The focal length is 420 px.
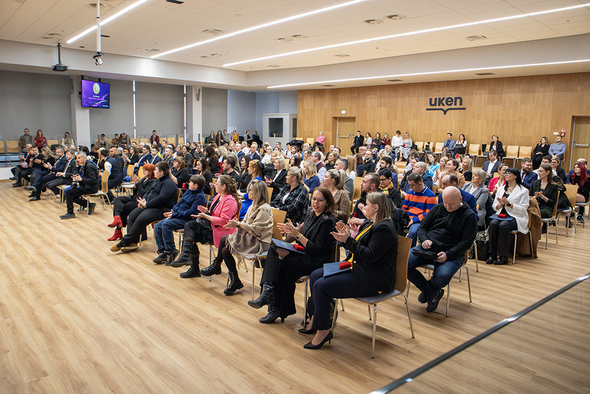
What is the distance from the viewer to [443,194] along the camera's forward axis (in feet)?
13.3

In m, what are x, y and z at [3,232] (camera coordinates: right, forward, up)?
(-4.98, 7.17, -0.61)

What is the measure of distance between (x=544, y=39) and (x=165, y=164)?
434 inches

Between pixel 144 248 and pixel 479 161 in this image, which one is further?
pixel 479 161

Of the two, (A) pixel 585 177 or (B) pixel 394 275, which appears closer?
(B) pixel 394 275

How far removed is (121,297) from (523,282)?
15.0 feet

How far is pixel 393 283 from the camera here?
3.41m

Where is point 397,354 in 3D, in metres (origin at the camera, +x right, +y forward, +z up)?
(0.82, 3.36, -1.26)

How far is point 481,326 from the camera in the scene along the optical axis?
152 inches

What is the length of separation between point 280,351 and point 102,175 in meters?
7.08

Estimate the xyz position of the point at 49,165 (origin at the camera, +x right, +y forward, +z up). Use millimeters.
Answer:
(-6244, 10648, 791)

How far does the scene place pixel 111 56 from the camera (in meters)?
15.7

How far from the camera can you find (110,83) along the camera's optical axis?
1928 cm

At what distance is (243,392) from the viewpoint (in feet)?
9.26

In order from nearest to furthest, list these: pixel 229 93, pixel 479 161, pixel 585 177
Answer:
1. pixel 585 177
2. pixel 479 161
3. pixel 229 93

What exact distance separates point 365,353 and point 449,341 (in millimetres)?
779

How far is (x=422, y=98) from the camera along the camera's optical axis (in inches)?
688

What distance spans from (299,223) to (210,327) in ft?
4.90

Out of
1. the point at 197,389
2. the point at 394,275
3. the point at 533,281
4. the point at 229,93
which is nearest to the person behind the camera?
the point at 197,389

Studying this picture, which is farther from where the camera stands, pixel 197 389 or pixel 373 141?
pixel 373 141

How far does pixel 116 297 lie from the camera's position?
14.7ft

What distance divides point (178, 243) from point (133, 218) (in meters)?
0.74

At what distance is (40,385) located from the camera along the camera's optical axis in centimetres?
289
